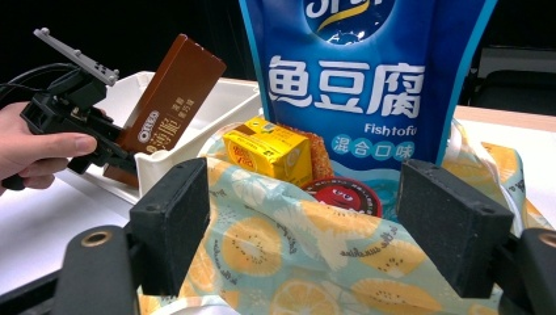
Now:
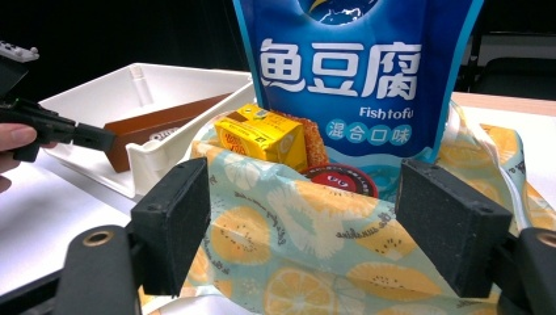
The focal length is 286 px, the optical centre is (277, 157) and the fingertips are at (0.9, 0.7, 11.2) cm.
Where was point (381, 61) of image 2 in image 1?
[386, 80]
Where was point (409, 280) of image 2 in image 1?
[411, 296]
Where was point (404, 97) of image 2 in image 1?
[408, 116]
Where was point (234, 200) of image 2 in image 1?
[244, 211]
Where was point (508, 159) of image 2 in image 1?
[508, 177]
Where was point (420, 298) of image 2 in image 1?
[422, 313]
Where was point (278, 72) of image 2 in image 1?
[286, 88]
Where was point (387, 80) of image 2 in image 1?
[392, 99]
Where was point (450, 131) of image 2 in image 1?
[452, 149]
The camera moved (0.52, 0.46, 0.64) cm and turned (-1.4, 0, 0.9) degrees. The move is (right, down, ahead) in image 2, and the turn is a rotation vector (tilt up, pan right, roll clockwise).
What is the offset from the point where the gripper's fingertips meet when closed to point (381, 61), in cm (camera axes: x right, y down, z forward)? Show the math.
Same point in image 1: (386, 80)
Lens distortion: small
With the camera's turn undone = (386, 80) rotated by (1.4, 0, -0.9) degrees = (385, 71)
Disparity in y = 71 - 61 = 10 px
Pixels from centre = 71 - 157 = -86 px
Depth = (focal length * move down - pixels from centre * move ahead) / disparity = (286 * 0.46 - (-86) * 0.64) / 10 = (131.56 - (-55.04)) / 10 = 186.6 / 10 = 18.7 cm
Right of the camera = (x - centre x) * depth / focal length = (381 - 277) * 18.7 / 286 = 6.8 cm
Down from the camera = (y - centre y) * depth / focal length = (61 - 157) * 18.7 / 286 = -6.3 cm
From the fingertips = (right, down, depth) - fingertips = (6.8, -6.3, 18.7) - (0.9, 0.7, 11.2) = (5.9, -7.0, 7.5) cm
Between the fingers? no
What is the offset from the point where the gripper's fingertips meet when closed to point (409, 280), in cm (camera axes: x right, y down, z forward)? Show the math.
Same point in image 1: (411, 296)
Lens distortion: small
With the camera's turn undone = (411, 296) rotated by (1.4, 0, -0.9) degrees = (412, 285)
Disparity in y = 285 - 280 = 5 px, too small to triangulate
Depth by eye ~ 14.0 cm
Right of the camera = (x - centre x) * depth / focal length = (409 - 277) * 14.0 / 286 = 6.5 cm
Down from the camera = (y - centre y) * depth / focal length = (280 - 157) * 14.0 / 286 = 6.0 cm
From the fingertips = (right, down, depth) - fingertips = (6.5, 6.0, 14.0) - (0.9, 0.7, 11.2) = (5.6, 5.3, 2.8) cm
Between the fingers? no
